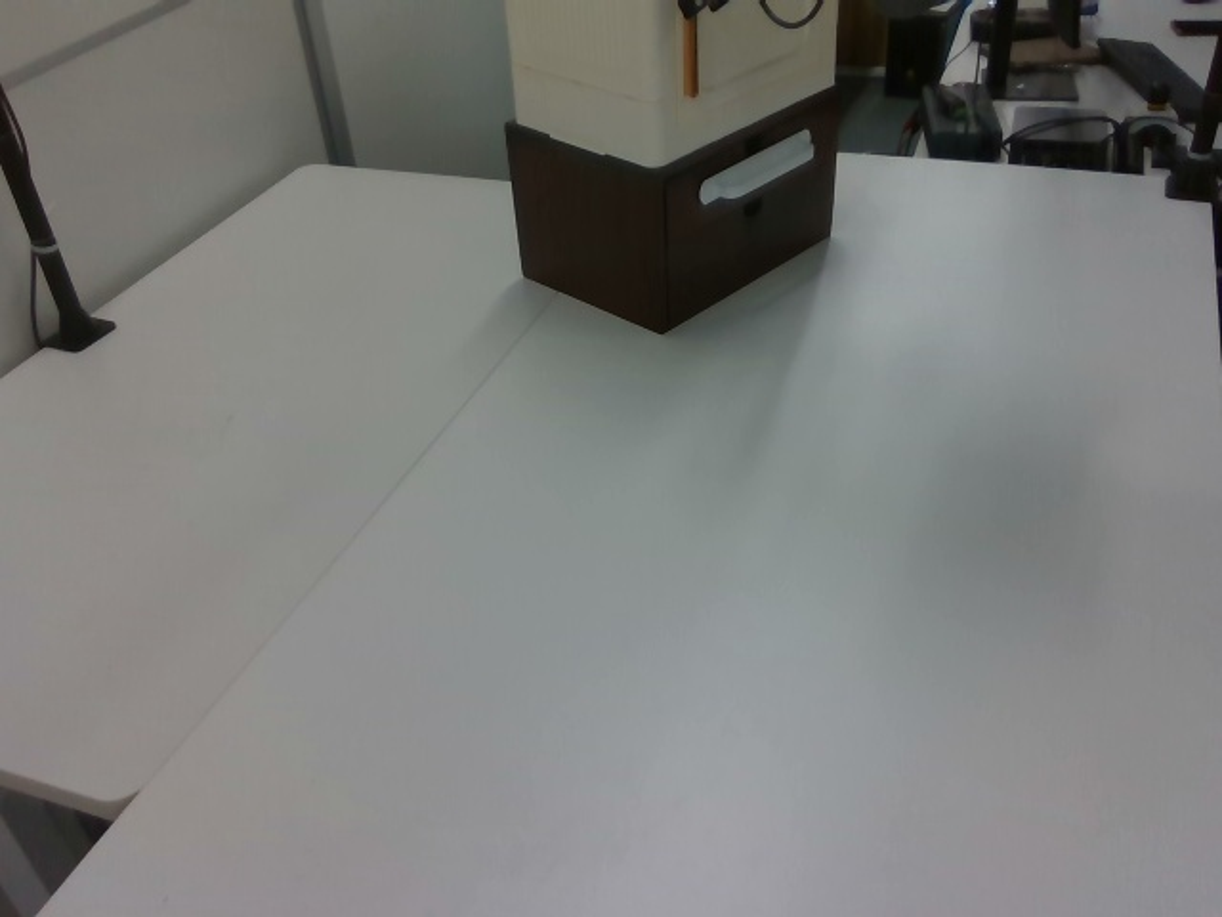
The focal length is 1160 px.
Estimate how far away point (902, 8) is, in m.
0.974
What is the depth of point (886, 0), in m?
0.973
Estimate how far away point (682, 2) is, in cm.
119.8
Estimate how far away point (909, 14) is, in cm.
97.9
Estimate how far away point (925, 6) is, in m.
0.966
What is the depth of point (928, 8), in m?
0.969
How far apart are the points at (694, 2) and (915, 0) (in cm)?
29.5
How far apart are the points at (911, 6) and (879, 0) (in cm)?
2.8
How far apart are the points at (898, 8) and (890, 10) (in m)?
0.010
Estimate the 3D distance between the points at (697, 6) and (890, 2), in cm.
27.8
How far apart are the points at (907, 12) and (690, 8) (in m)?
0.288
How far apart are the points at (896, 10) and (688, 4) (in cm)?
28.2
